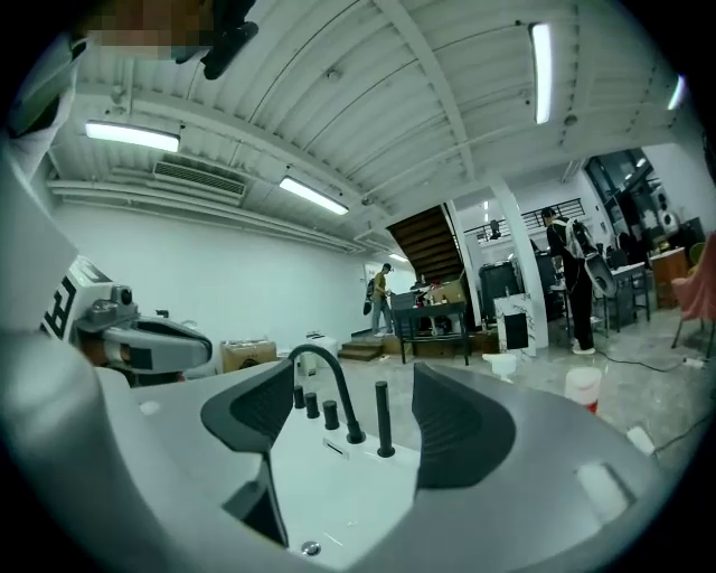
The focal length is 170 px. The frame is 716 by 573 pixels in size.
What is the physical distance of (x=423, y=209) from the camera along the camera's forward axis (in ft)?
9.46

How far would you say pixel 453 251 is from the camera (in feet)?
11.84

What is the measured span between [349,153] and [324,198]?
0.67m

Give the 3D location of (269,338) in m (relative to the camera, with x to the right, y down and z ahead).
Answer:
(-1.413, 0.896, 2.482)

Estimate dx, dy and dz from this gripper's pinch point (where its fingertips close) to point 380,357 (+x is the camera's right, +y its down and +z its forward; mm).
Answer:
(418, 1225, 2639)

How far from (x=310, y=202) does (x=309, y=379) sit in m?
2.78

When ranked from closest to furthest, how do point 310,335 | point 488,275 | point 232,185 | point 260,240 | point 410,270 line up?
1. point 232,185
2. point 488,275
3. point 260,240
4. point 310,335
5. point 410,270

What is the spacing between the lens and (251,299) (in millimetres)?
2413

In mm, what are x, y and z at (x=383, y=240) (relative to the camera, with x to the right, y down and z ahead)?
(689, -1125, 4343)

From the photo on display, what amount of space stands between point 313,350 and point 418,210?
318.4cm

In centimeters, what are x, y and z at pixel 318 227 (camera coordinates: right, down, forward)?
(-84.3, -120.6, 355.7)

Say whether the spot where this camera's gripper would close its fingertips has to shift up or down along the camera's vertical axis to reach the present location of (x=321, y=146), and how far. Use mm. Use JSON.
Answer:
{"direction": "up", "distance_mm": 1676}

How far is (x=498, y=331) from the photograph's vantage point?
5.311 feet

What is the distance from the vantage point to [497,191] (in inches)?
77.21

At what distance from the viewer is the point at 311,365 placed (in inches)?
92.37

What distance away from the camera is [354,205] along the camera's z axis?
9.255 ft

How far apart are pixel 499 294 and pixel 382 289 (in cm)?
220.0

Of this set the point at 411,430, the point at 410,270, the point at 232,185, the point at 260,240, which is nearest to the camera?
the point at 411,430

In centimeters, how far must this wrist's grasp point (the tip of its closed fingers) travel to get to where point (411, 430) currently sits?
133.0

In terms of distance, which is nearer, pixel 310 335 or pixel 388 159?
pixel 388 159

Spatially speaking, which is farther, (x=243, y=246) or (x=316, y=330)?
(x=316, y=330)

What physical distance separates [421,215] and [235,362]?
3.93m

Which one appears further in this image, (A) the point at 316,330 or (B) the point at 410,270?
(B) the point at 410,270

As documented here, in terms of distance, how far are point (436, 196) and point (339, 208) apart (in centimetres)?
164.2

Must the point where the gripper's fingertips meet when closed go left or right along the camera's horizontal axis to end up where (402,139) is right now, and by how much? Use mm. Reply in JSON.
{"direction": "right", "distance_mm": 559}

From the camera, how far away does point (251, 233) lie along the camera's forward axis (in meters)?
2.58

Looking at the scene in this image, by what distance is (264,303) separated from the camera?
255.6 centimetres
